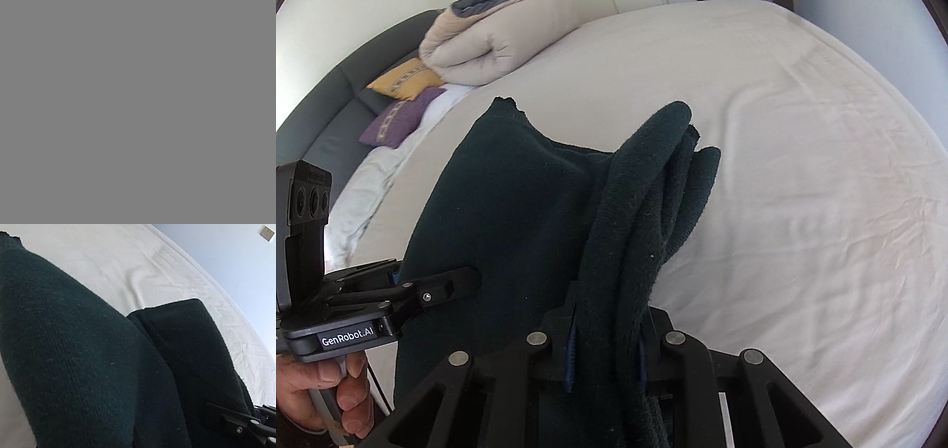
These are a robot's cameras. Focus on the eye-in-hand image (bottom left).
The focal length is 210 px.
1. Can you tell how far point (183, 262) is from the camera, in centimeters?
72.3 cm
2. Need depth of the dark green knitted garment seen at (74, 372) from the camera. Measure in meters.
0.087 m
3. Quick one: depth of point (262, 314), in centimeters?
126.4 cm
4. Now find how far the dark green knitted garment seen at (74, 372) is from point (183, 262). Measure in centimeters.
72.1 cm
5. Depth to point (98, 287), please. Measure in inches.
15.4 in
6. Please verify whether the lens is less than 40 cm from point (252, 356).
No
